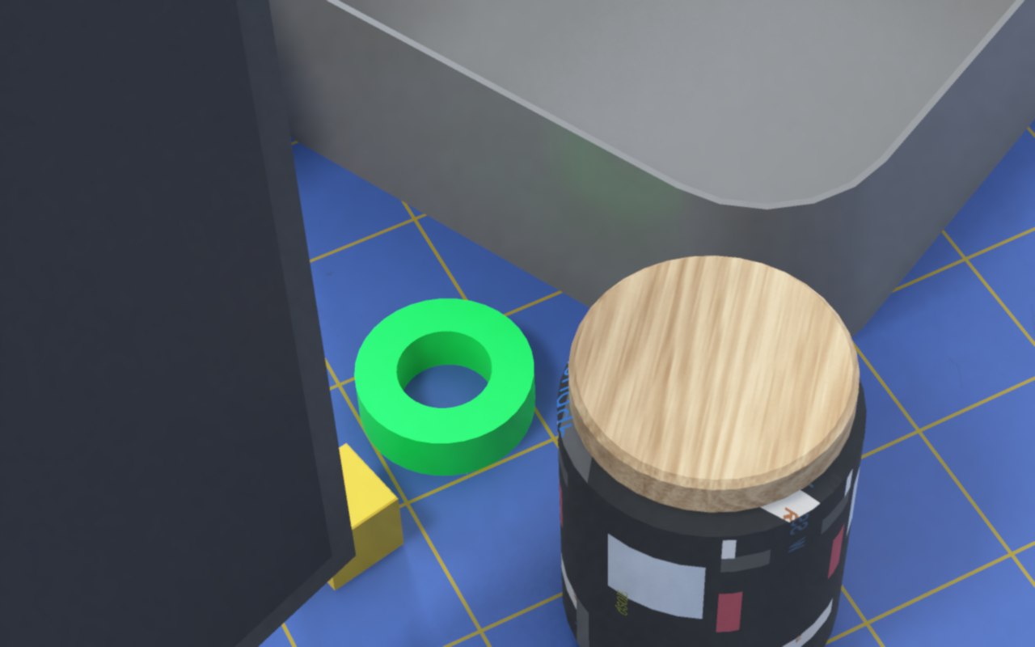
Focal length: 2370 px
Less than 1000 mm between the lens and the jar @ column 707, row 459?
yes
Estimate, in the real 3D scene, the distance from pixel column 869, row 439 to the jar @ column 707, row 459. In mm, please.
167
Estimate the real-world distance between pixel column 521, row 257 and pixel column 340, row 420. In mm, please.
89
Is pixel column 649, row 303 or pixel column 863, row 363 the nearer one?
pixel column 649, row 303
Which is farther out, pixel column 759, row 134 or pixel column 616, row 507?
pixel column 759, row 134
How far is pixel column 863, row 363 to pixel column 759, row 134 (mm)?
107
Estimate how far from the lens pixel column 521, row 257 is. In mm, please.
832
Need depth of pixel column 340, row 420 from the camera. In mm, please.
800
